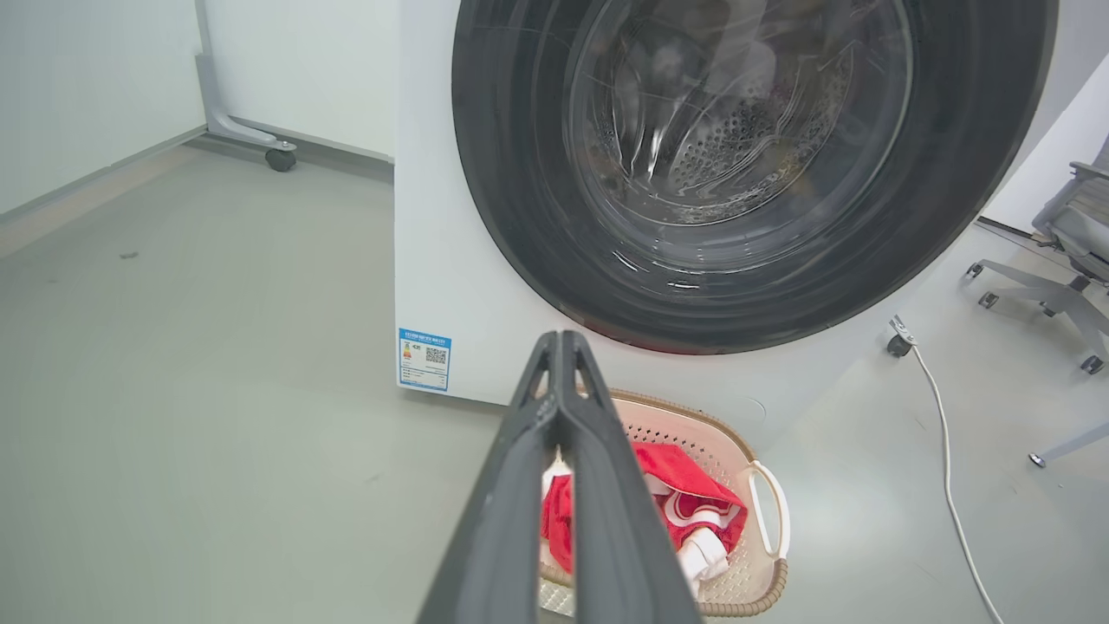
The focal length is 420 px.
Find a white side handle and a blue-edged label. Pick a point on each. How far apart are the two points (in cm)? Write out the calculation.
White side handle: pixel (780, 551), depth ~ 43.4 cm
Blue-edged label: pixel (425, 349), depth ~ 57.0 cm
Gap in the image plane ~ 45.9 cm
Depth gap = 57.0 - 43.4 = 13.6 cm
Total distance = sqrt(gap in the image plane**2 + depth gap**2) = sqrt(45.9**2 + 13.6**2) = 47.9 cm
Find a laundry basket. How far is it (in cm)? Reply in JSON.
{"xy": [741, 592], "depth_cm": 44.6}
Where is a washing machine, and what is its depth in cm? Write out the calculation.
Pixel: (698, 170)
Edge pixels: (395, 223), (969, 223)
Span in the image = 969 - 395 = 574 px
Real span ~ 57.2 cm
Depth = focal length * real span / span in the image = 420 * 57.2 / 574 = 41.9 cm
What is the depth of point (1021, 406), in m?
1.100
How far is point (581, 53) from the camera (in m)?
0.346
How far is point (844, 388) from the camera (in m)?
0.941
